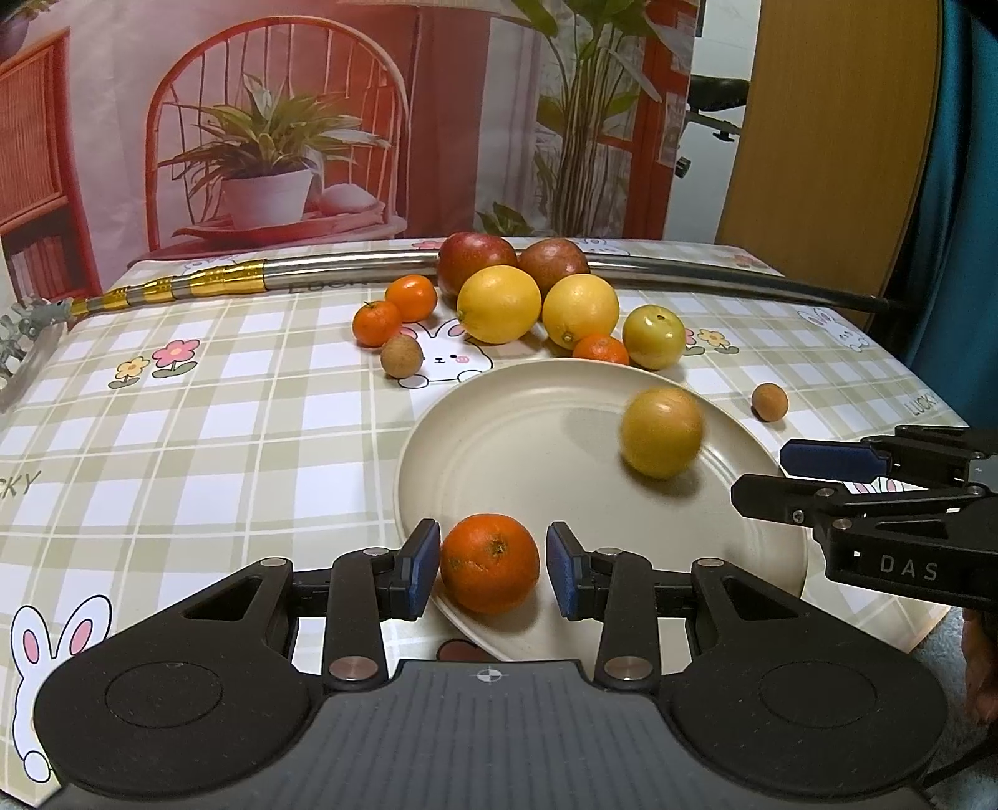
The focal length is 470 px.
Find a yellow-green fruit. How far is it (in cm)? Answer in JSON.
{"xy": [654, 337], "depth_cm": 30.6}
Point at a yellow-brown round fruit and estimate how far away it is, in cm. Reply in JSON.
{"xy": [662, 432], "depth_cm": 22.1}
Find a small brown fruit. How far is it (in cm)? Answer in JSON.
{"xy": [769, 402], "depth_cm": 28.4}
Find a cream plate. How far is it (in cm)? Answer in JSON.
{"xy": [531, 449], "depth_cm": 24.7}
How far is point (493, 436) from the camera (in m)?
0.25
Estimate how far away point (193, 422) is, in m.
0.25
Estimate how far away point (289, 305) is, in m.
0.37
